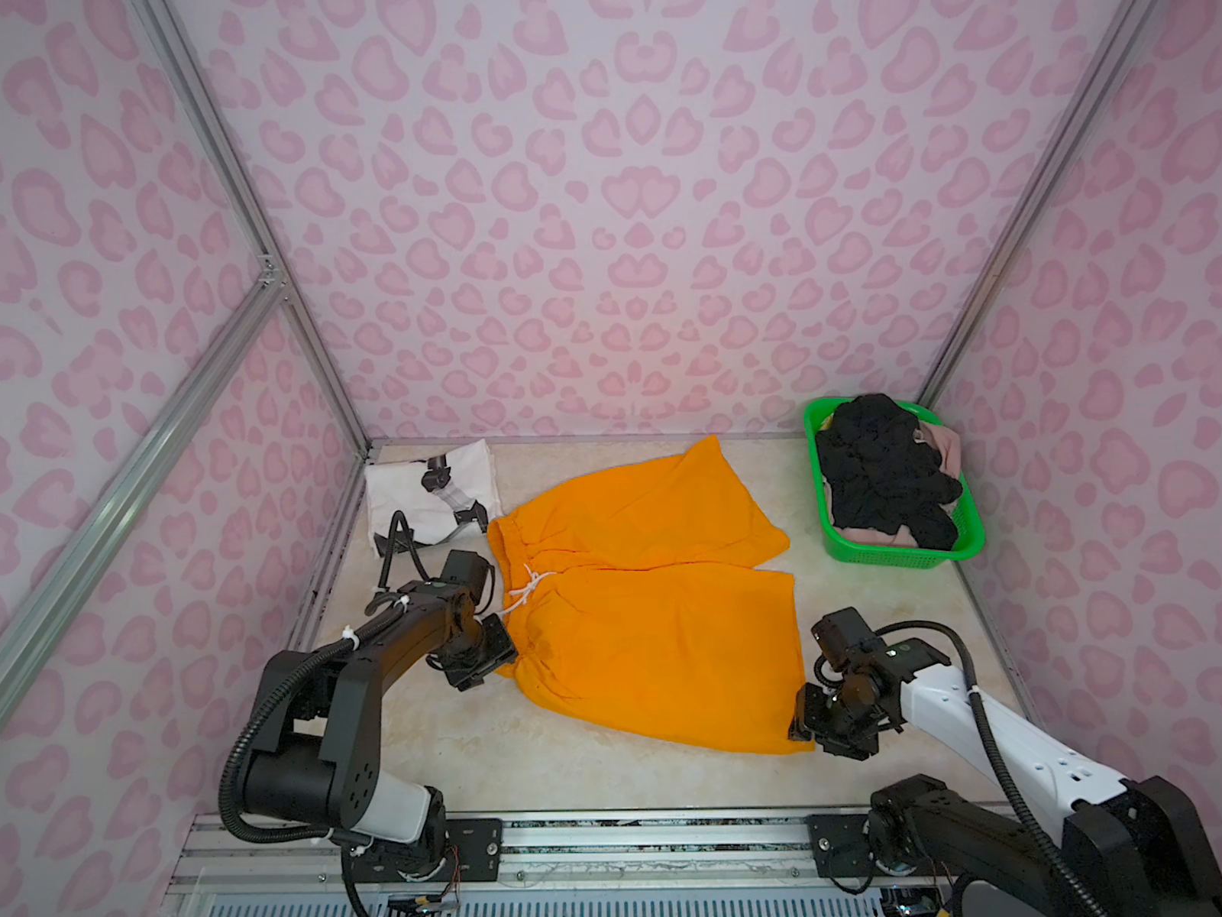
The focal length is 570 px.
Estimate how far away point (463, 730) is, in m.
0.852
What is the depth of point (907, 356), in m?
1.117
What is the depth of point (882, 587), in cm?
101.0
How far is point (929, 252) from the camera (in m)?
0.954
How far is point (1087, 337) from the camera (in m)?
0.814
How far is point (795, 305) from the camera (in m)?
1.031
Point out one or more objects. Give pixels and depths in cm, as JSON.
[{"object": "black garment in basket", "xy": [882, 478], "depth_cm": 102.0}, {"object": "pink beige garment", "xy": [948, 443], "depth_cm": 105.5}]
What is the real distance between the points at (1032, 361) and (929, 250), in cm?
24.4
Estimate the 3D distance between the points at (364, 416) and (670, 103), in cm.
82.9
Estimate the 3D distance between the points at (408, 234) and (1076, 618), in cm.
118.5
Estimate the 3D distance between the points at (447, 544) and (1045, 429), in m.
1.013
